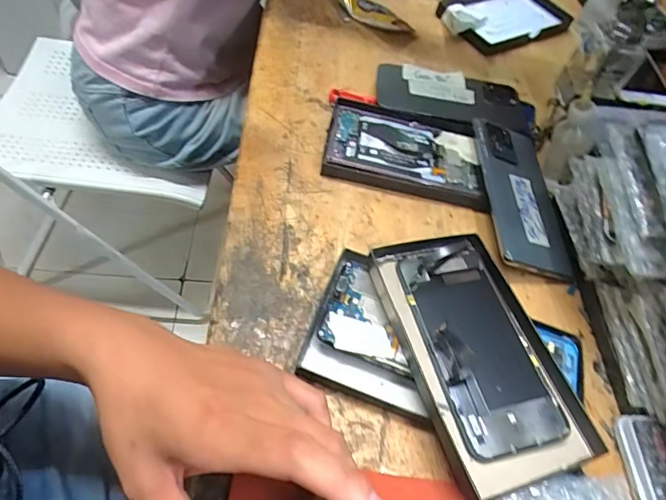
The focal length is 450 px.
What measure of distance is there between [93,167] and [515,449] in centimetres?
69.8

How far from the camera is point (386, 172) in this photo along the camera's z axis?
0.399 metres

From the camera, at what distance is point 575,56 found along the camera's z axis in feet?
1.610

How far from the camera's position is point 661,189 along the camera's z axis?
0.278m

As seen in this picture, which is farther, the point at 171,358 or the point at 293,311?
the point at 293,311

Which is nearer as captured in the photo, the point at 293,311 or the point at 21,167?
the point at 293,311

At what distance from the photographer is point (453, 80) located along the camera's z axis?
474 mm

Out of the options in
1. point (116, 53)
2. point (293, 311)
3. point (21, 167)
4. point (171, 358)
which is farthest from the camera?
point (21, 167)

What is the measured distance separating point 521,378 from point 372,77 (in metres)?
0.348

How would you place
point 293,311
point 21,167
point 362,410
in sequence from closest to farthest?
point 362,410 < point 293,311 < point 21,167

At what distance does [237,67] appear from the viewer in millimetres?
648

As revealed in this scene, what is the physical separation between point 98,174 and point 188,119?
18.7 cm

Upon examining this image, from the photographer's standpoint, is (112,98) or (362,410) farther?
(112,98)

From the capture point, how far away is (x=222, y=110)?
2.136 feet

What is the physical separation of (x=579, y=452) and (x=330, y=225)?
22.9cm

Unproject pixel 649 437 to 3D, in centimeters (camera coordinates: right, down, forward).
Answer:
(20.5, 12.1, 29.4)

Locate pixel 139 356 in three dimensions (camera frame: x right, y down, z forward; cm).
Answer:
(-10.4, 5.7, 24.5)

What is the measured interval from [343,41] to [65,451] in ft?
1.587

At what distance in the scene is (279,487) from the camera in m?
0.253

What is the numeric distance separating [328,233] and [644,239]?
0.217 metres

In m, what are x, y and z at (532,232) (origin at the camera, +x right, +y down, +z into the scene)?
(0.164, -0.014, 0.374)

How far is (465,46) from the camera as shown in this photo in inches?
21.52

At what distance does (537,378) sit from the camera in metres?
0.296
